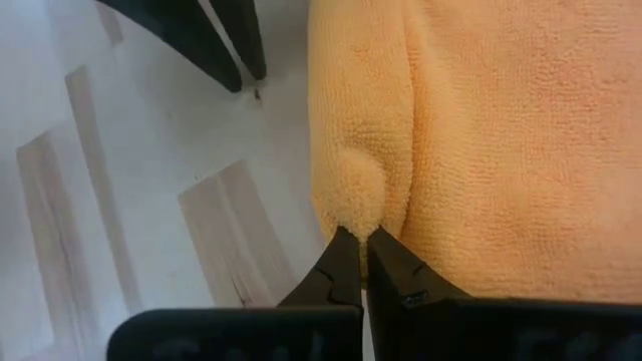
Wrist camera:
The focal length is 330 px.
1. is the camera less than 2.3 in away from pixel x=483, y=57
no
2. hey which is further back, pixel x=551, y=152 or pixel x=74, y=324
pixel x=74, y=324
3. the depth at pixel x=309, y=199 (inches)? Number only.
5.6
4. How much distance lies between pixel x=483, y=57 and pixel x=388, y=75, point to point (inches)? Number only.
1.8
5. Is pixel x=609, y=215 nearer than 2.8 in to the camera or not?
no
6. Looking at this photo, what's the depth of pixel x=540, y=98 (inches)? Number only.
4.7
